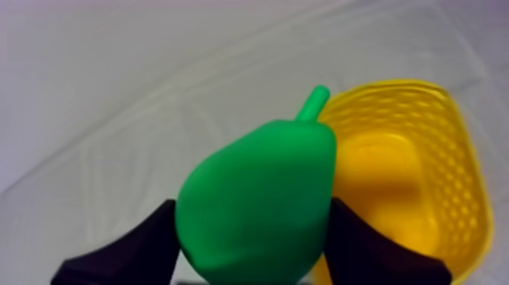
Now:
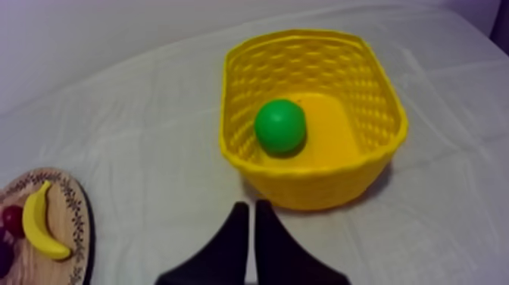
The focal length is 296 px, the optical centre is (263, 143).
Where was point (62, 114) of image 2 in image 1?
[94, 175]
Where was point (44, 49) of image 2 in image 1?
[45, 106]
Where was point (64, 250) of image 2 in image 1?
out of view
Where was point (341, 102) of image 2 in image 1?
[412, 142]
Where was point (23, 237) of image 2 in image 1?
out of view
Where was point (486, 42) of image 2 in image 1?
out of view
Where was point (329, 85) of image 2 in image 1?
[399, 124]
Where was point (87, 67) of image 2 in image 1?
[101, 109]
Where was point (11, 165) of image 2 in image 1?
[61, 241]
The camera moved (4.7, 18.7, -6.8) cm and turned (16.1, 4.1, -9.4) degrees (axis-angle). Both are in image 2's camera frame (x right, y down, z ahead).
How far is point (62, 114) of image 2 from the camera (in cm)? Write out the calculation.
In image 1: (94, 175)
Lens distortion: too large to triangulate
Depth ≈ 48.6 cm
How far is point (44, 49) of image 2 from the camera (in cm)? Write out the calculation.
In image 1: (45, 106)
Lens distortion: too large to triangulate
Depth ≈ 48.6 cm
